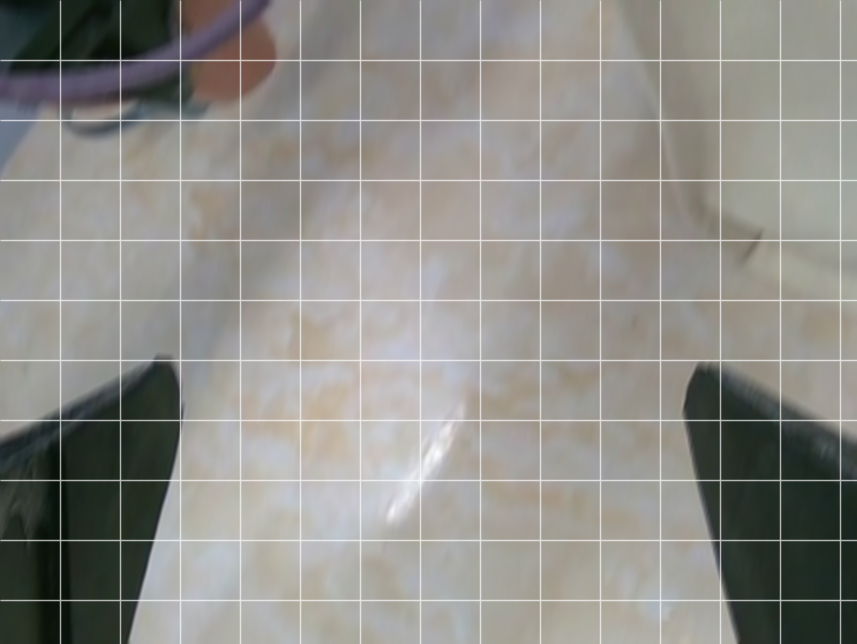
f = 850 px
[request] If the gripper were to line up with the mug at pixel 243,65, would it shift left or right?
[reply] left
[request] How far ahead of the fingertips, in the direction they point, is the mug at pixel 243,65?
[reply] 26 cm
